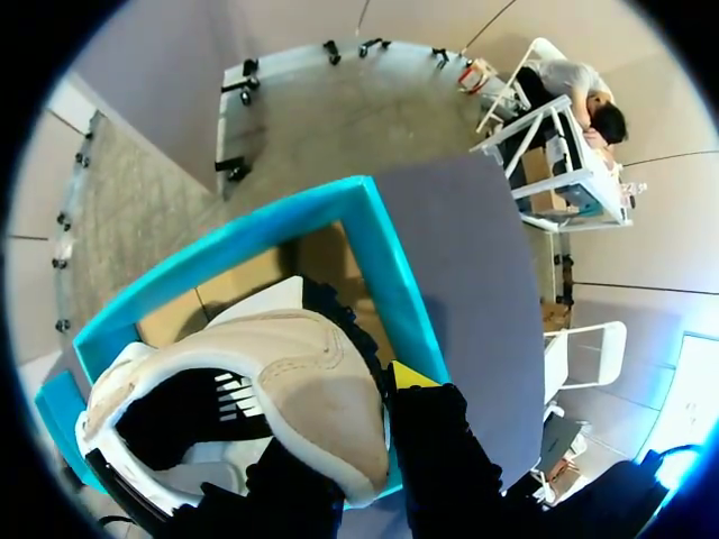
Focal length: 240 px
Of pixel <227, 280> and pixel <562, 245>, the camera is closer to pixel <227, 280>.
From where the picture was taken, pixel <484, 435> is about 38 cm away.
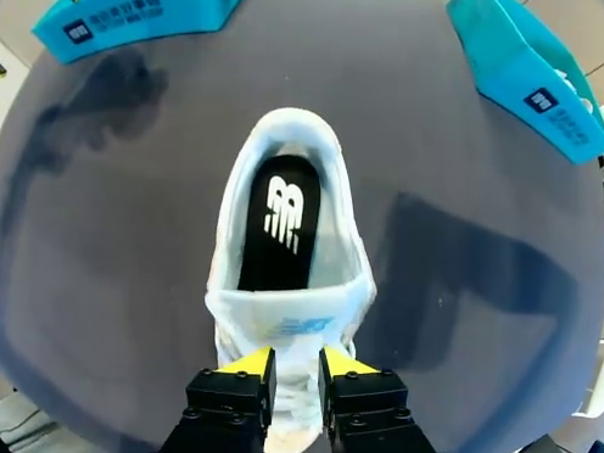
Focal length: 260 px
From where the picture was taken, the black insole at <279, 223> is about 20 cm away.
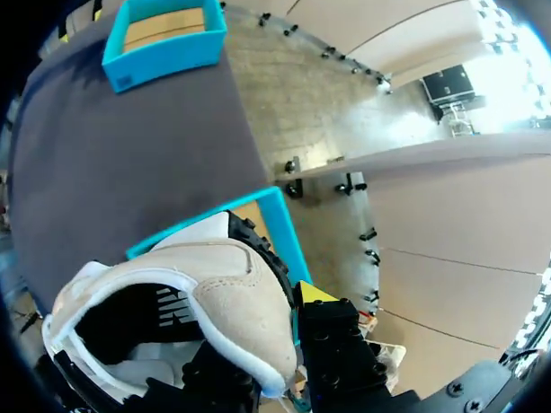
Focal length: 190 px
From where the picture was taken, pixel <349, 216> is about 165 cm away.
